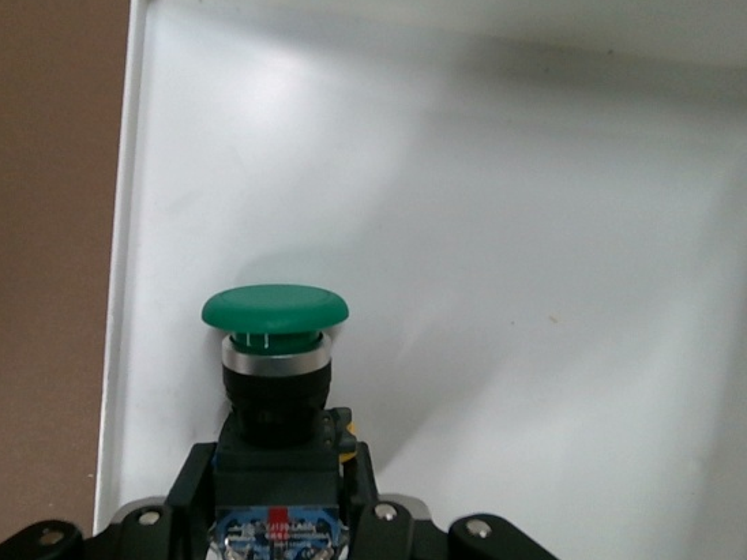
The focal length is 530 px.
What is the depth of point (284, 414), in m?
0.131
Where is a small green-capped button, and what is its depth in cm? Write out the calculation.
Location: (273, 318)
Edge pixels: (203, 319), (344, 319)
Size in the image = 344 - 203 = 141 px
True size ≈ 3.6 cm
Depth = focal length * true size / size in the image = 530 * 3.6 / 141 = 13.5 cm
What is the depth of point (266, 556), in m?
0.132
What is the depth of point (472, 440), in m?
0.173
